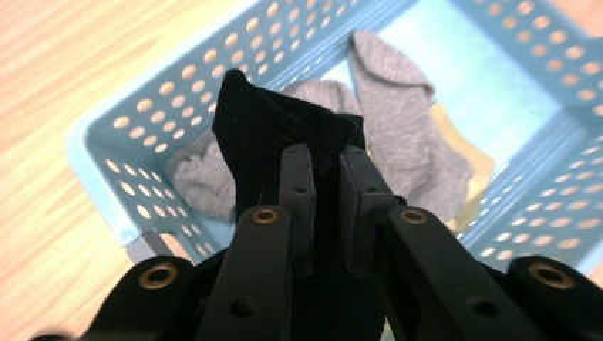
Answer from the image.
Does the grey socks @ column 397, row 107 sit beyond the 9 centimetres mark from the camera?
yes
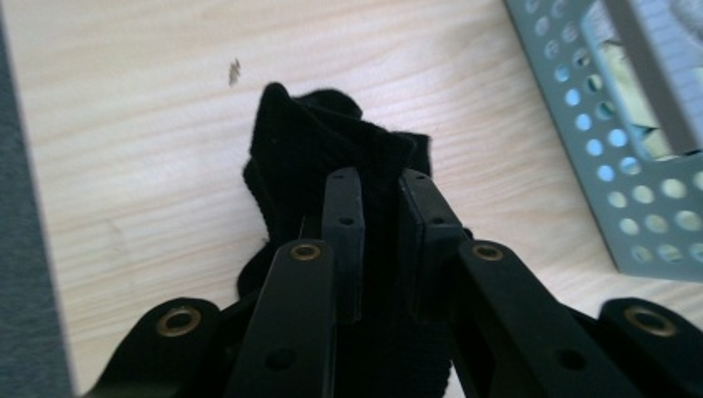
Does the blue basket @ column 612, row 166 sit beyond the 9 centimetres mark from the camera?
yes
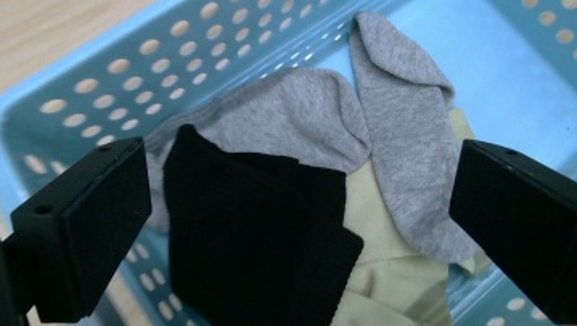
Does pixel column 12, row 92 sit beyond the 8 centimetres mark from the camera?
yes
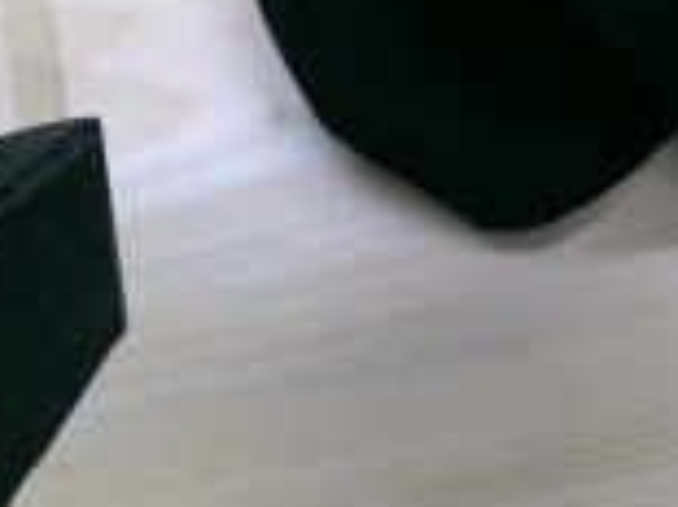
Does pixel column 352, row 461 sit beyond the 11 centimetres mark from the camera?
yes
